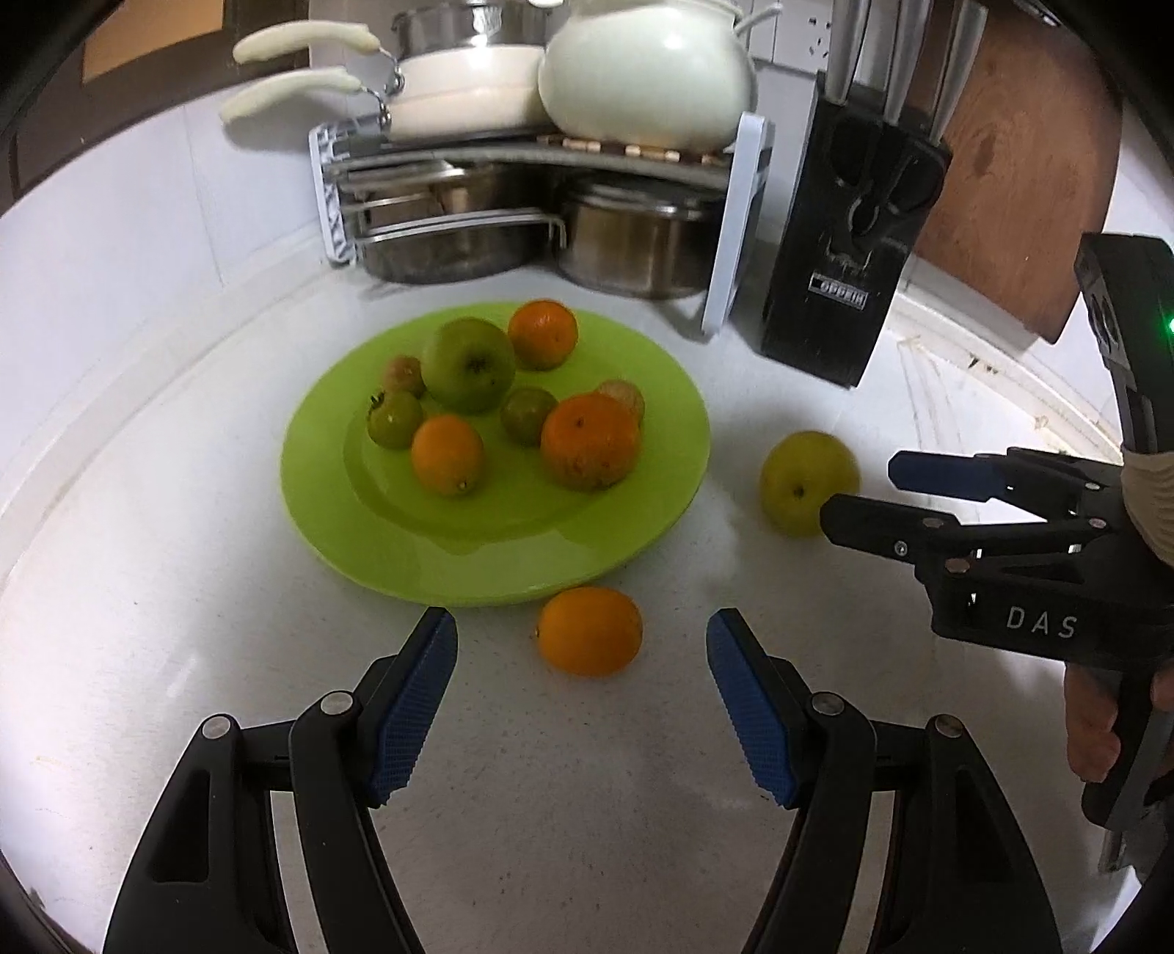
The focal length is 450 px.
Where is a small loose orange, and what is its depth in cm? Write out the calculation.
Location: (588, 629)
Endpoints: (536, 631), (643, 631)
Apparent size = 643 - 536 = 107 px
Real size ≈ 3.6 cm
Depth = focal length * real size / apparent size = 450 * 3.6 / 107 = 15.1 cm
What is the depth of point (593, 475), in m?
0.188
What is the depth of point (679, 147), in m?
0.226
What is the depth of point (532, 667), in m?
0.158
